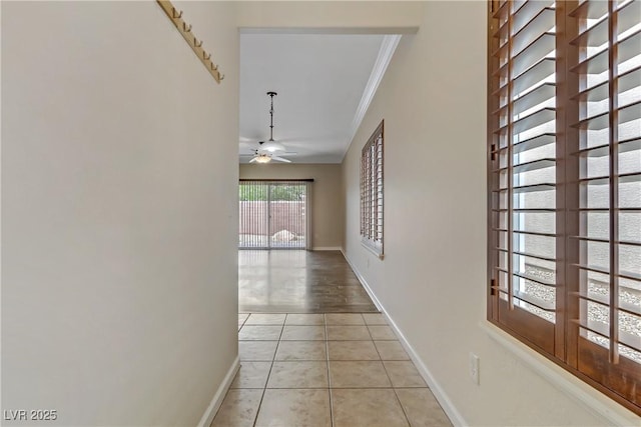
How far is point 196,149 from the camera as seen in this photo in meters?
1.49

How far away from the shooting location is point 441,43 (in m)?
1.88

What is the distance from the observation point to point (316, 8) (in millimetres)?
2174

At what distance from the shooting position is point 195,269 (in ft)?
4.87

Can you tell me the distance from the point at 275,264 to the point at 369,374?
4917 mm

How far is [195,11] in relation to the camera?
1448 mm

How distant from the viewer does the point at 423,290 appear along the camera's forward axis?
2.20 metres

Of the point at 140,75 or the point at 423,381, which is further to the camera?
the point at 423,381

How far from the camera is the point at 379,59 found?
326 centimetres

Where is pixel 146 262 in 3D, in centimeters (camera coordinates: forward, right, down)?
(105, -58, 16)

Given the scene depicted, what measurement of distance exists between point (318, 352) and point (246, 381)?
0.63 metres

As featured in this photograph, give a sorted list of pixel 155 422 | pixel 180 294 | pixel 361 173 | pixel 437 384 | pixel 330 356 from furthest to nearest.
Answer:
1. pixel 361 173
2. pixel 330 356
3. pixel 437 384
4. pixel 180 294
5. pixel 155 422

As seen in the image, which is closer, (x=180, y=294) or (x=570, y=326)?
(x=570, y=326)

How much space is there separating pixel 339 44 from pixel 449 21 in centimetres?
141

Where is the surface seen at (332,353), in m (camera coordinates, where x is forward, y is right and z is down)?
(2.51, 0.09, 1.11)

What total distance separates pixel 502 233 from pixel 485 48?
0.81 metres

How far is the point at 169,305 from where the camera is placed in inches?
48.1

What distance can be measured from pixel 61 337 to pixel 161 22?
1056mm

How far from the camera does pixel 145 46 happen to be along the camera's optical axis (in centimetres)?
104

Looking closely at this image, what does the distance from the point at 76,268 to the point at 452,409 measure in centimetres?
183

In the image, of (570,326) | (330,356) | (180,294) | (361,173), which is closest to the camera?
(570,326)

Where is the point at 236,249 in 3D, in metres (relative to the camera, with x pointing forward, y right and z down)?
(2.23, -0.59, 0.25)

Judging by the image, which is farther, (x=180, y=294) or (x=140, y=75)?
(x=180, y=294)
